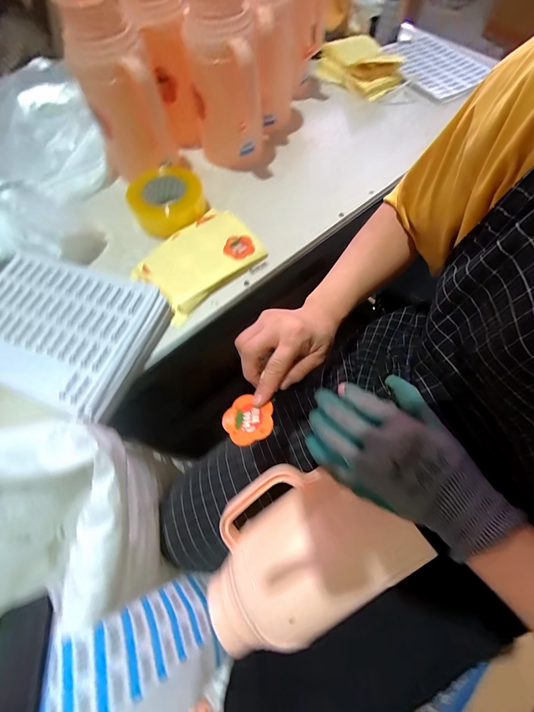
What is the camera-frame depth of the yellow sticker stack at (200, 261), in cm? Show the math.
Edges: (171, 324), (265, 249)
Real span across the view ≈ 21.4 cm
Span in the image = √((265 - 171)² + (324 - 249)²) = 120 px
Focal length ≈ 280 px
Distance = focal length × real span / span in the image = 280 × 21.4 / 120 = 49.9 cm
